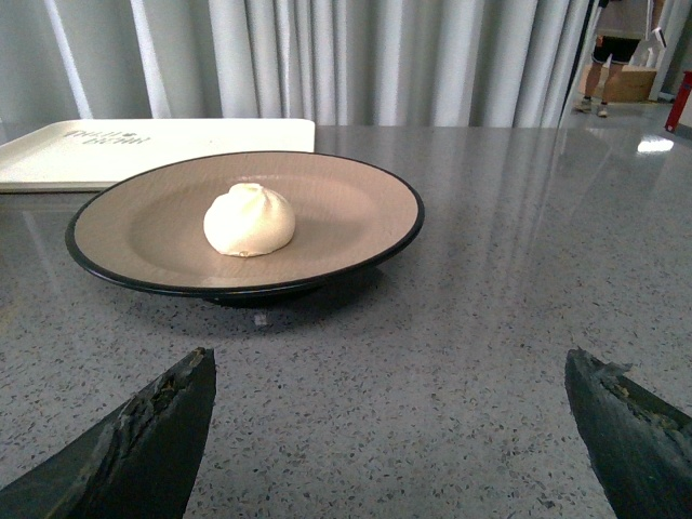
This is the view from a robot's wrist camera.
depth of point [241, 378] Looks like 21.4 cm.
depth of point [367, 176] Looks like 34.2 cm.
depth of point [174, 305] Looks like 26.6 cm.
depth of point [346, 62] Looks like 64.2 cm.
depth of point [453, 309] Looks like 26.7 cm.
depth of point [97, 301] Looks like 26.9 cm.
